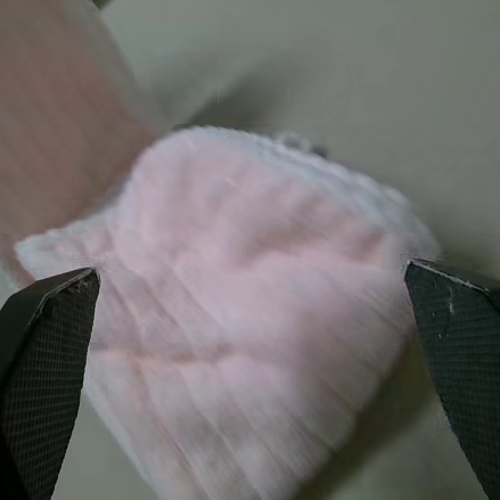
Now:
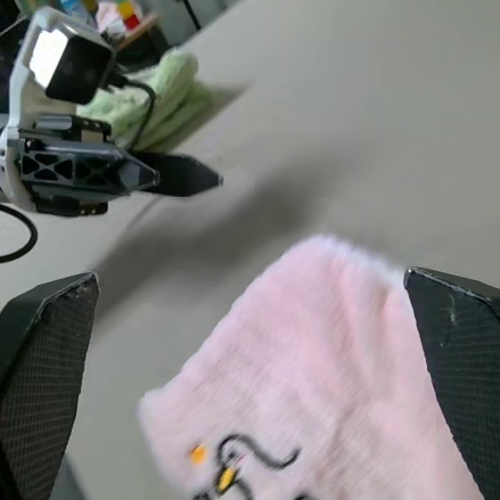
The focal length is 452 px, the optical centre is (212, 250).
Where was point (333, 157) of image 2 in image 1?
[215, 50]
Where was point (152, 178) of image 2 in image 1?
moved
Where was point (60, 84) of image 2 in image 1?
out of view
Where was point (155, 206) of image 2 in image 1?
hidden
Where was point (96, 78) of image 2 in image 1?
out of view
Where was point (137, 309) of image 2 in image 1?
hidden
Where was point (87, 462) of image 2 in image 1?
out of view
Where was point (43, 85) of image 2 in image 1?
out of view
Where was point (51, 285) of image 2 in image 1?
on the gripper
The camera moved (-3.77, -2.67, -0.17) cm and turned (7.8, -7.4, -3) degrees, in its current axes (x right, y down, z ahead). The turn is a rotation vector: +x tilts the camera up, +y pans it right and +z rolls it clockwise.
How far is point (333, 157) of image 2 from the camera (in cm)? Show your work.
Match in image 1: (215, 50)
Lens distortion: small
With the camera's turn undone = (215, 50) rotated by (-7.8, 7.4, 3) degrees = (281, 120)
Shift in x = 281 − 333 = -52 px
Pixels from centre = 281 − 212 = 69 px
Depth = (focal length × move right − pixels from centre × move ahead) ÷ shift = (452 × (-3.77) − 69 × (-0.17)) ÷ (-52) = (-1704.04 − (-11.73)) ÷ (-52) = -1692.31 ÷ (-52) = 32.5 cm
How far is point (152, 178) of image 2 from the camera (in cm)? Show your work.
Match in image 1: it moved, so can't triangulate
Depth by eye ≈ 23.1 cm
